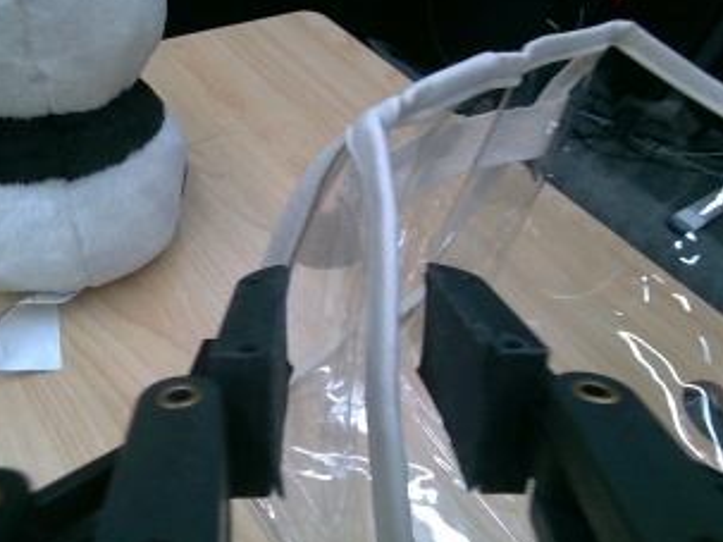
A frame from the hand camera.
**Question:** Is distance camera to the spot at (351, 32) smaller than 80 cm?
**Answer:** nope

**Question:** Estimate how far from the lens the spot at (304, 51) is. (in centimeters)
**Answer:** 53.5 cm

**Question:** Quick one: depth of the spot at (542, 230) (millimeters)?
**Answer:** 427 mm

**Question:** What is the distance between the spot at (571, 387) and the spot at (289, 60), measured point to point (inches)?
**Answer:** 20.0 in

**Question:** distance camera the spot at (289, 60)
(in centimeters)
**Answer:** 51.6 cm

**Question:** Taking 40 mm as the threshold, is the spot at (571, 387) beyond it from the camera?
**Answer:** yep

